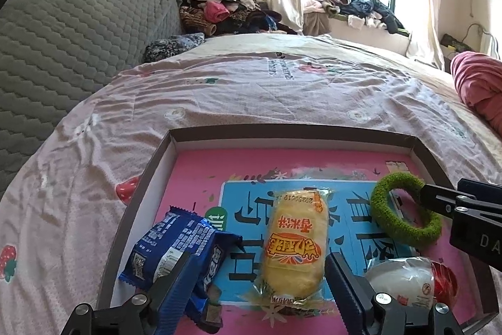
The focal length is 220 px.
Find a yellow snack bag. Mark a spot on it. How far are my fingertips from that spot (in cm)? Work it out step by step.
Where the fingertips would meet: at (263, 254), depth ≈ 13.1 cm
Yellow snack bag: at (293, 261), depth ≈ 12.6 cm
Ahead = object depth − fingertip depth = 12.6 − 13.1 = -0.5 cm
Right of the fingertips ≈ 1.8 cm
Down from the fingertips ≈ 0.3 cm
Straight-line distance = √(ahead² + right² + down²) = √((-0.5)² + 1.8² + 0.3²) = 1.9 cm
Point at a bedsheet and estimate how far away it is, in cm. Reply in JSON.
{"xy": [203, 78], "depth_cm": 39.8}
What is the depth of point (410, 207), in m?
0.183
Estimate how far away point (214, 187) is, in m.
0.202
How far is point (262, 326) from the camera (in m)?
0.124
